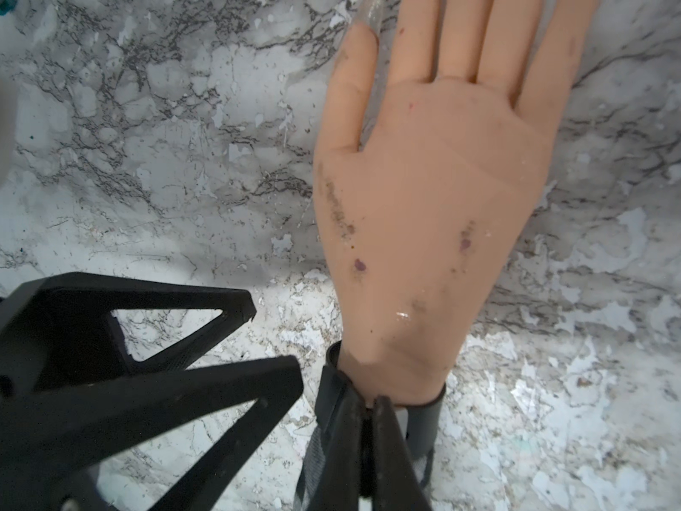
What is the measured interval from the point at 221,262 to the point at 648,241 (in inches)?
8.65

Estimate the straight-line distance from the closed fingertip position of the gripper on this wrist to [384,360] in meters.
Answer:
0.019

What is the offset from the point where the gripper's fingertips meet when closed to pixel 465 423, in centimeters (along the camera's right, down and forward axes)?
(5.7, 2.9, 4.6)

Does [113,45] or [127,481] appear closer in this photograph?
[113,45]

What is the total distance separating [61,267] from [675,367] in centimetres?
43.3

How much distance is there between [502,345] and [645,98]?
105mm

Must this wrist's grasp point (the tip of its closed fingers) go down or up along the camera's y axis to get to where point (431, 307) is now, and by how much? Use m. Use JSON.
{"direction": "up", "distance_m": 0.033}

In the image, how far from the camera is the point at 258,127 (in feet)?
0.561

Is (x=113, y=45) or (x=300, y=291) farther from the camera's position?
(x=113, y=45)

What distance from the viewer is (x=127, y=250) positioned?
24.0 cm

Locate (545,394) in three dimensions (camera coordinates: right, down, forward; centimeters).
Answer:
(9.3, 5.9, 12.4)

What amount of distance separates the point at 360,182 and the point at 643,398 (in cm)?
14.1

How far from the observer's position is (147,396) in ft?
0.243

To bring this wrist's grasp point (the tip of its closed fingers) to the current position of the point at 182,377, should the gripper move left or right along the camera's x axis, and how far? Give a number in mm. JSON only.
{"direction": "left", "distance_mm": 50}

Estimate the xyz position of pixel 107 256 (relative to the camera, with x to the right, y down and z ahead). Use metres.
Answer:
(-0.194, 0.000, 0.253)

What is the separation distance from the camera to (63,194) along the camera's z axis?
269mm

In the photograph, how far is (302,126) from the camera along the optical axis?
6.24 inches

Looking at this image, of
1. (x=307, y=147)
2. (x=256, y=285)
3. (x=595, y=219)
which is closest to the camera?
(x=595, y=219)

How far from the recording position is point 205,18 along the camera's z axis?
0.177m

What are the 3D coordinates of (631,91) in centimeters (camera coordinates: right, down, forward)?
(10.8, -5.7, 9.9)

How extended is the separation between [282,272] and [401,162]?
106mm

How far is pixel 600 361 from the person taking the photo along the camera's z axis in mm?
114

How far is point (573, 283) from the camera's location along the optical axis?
0.114m

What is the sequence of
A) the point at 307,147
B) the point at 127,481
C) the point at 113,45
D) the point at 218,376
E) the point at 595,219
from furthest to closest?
1. the point at 127,481
2. the point at 113,45
3. the point at 307,147
4. the point at 595,219
5. the point at 218,376

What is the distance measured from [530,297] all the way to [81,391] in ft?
0.508

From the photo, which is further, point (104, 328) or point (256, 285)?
point (256, 285)

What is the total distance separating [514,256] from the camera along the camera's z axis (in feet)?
0.402
